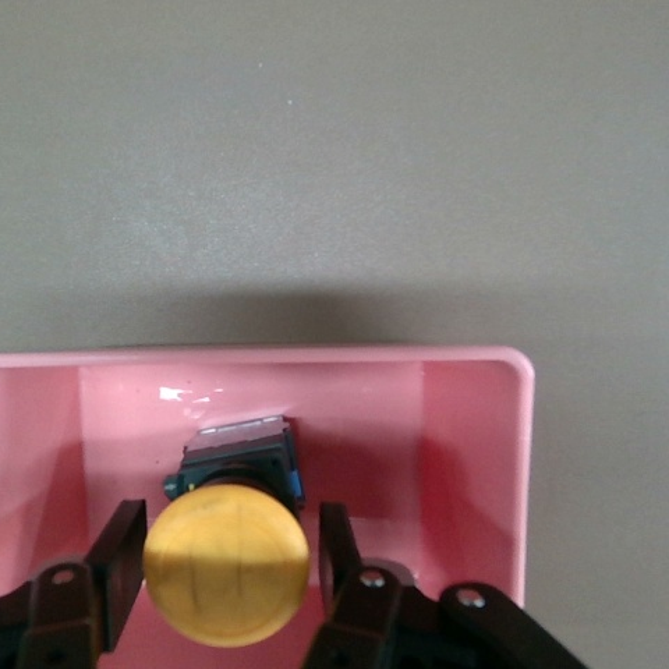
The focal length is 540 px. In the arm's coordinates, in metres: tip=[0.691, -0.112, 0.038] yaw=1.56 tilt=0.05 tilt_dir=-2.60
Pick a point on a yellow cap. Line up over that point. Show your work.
Yellow cap: at (226, 551)
Where the gripper would land: (235, 533)
Error right in the picture ≈ 0.002 m
Error up in the picture ≈ 0.014 m, ignoring height (the point only appears below the landing spot because of the viewpoint)
Picture right, in the arm's axes = (cos(yaw), sin(yaw)) = (cos(1.56), sin(1.56)) = (0.011, 1.000)
Picture up, in the arm's axes = (-sin(yaw), cos(yaw)) = (-1.000, 0.011)
Move = error right * picture right + error up * picture up = 0.002 * (0.011, 1.000) + 0.014 * (-1.000, 0.011) = (-0.014, 0.002) m
Goal = tip + move = (0.691, -0.112) + (-0.014, 0.002) = (0.677, -0.110) m
Distance to move = sqrt((-0.014)^2 + 0.002^2) = 0.014 m
Lined up to begin with (within 0.02 m)? 0.014 < 0.02, so yes
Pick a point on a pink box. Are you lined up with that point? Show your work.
Pink box: at (414, 432)
Where the gripper would land: (235, 533)
Error right in the picture ≈ 0.063 m
Error up in the picture ≈ 0.021 m
Picture right, in the arm's axes = (cos(yaw), sin(yaw)) = (cos(1.56), sin(1.56)) = (0.011, 1.000)
Picture up, in the arm's axes = (-sin(yaw), cos(yaw)) = (-1.000, 0.011)
Move = error right * picture right + error up * picture up = 0.063 * (0.011, 1.000) + 0.021 * (-1.000, 0.011) = (-0.020, 0.063) m
Goal = tip + move = (0.691, -0.112) + (-0.020, 0.063) = (0.671, -0.049) m
Distance to move = sqrt((-0.020)^2 + 0.063^2) = 0.066 m
Lined up (within 0.02 m)? 0.066 >= 0.02, so no
